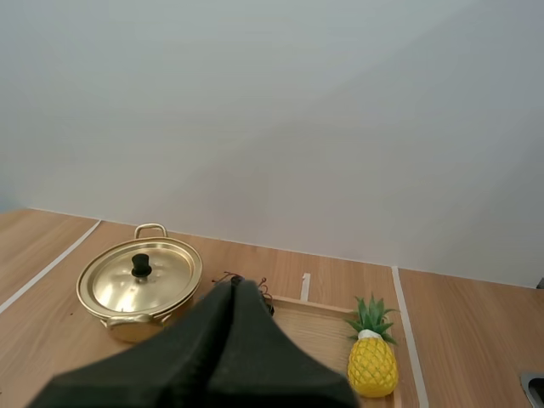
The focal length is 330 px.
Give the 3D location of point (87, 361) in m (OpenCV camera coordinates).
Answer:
(-0.245, 0.203, 0.428)

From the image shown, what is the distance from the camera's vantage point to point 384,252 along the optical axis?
62.3cm

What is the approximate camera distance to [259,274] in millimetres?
593

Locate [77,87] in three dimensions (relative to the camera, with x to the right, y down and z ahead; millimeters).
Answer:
(-336, -206, 558)

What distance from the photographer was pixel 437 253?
0.605 metres

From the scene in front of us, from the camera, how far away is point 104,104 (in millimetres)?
566

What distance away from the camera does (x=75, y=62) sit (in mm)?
536

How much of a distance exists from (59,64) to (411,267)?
0.720 meters

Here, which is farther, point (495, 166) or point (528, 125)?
point (495, 166)

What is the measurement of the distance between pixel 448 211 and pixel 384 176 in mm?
129

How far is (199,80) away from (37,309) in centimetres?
43.0

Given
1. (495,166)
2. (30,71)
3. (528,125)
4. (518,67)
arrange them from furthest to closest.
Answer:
(30,71)
(495,166)
(528,125)
(518,67)

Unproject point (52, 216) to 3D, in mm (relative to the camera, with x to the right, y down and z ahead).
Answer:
(-480, 19, 706)

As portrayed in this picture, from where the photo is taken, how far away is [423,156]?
1.707 feet

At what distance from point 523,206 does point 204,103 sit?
1.801 ft

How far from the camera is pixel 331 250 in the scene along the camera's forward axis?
0.642 m

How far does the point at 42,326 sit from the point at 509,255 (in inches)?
30.23

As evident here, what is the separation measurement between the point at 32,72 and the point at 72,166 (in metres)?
0.174

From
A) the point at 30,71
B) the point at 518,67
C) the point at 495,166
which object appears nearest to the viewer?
the point at 518,67

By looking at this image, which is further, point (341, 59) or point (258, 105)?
point (258, 105)

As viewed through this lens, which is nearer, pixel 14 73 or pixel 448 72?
pixel 448 72

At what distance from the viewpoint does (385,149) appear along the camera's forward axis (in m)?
0.524

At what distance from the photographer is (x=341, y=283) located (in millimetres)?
586
